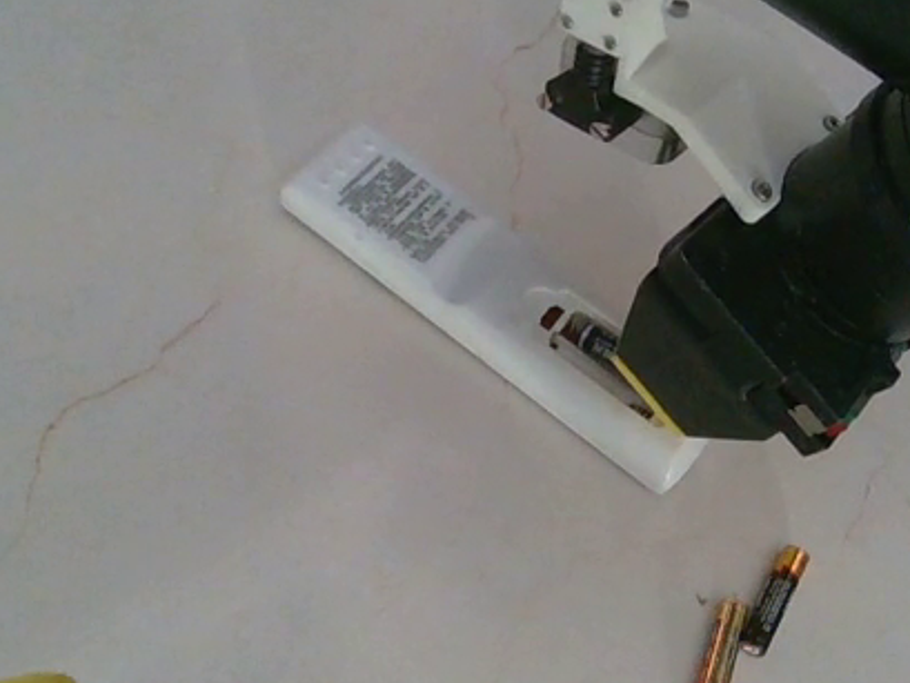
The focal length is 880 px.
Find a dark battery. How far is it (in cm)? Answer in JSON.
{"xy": [790, 563], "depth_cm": 31.9}
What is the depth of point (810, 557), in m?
0.330
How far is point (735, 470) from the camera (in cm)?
33.7
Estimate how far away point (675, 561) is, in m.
0.316
